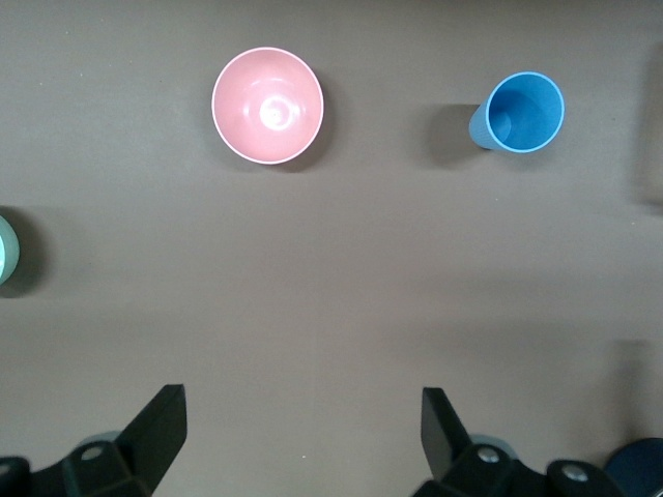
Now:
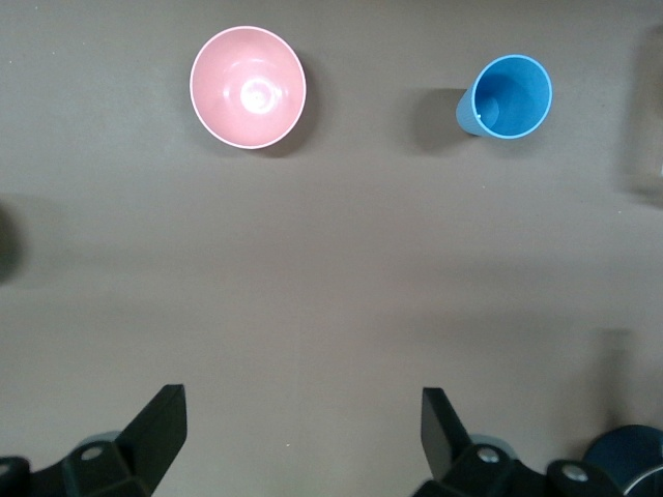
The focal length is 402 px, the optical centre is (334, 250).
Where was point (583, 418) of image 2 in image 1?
[601, 431]
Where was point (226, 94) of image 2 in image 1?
[246, 112]
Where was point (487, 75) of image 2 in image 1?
[500, 91]
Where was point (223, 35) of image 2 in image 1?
[244, 56]
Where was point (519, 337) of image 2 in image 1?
[534, 348]
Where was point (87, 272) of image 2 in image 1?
[108, 285]
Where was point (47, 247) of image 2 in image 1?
[70, 260]
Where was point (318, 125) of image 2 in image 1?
[334, 141]
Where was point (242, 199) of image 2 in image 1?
[260, 212]
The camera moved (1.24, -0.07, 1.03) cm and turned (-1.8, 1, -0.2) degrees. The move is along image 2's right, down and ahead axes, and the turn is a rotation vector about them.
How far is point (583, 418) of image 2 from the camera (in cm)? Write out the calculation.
Match in image 1: (601, 431)
Lens distortion: small
Corrected for the turn = (601, 431) rotated by (1.8, -1, 0.2) degrees = (587, 415)
Disparity in x = 587 − 583 = 4 px, too small to triangulate
Depth ≈ 58.7 cm
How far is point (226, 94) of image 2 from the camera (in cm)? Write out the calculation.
Match in image 1: (246, 112)
Lens distortion: small
Corrected for the turn = (246, 112) rotated by (1.8, -1, 0.2) degrees = (238, 97)
Disparity in x = 238 − 226 = 12 px
Pixels from centre = 238 − 334 = -96 px
Depth = (focal length × move right − pixels from centre × move ahead) / disparity = (402 × 1.24 − (-96) × 1.03) / 12 = (498.48 − (-98.88)) / 12 = 597.36 / 12 = 49.8 cm
